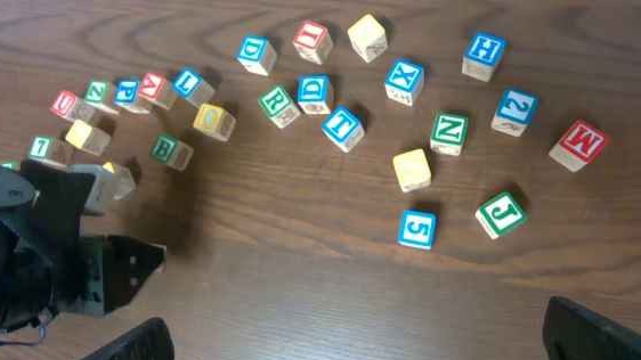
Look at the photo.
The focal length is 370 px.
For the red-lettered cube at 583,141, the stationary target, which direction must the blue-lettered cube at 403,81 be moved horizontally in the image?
right
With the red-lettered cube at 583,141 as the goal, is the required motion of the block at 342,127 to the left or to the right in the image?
right
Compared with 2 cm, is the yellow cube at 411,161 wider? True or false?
True
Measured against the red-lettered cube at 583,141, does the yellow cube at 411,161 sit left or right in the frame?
left
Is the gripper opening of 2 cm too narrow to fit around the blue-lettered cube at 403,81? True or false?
True
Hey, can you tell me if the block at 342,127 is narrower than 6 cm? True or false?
True
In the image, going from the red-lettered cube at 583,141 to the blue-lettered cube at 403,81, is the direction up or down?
up
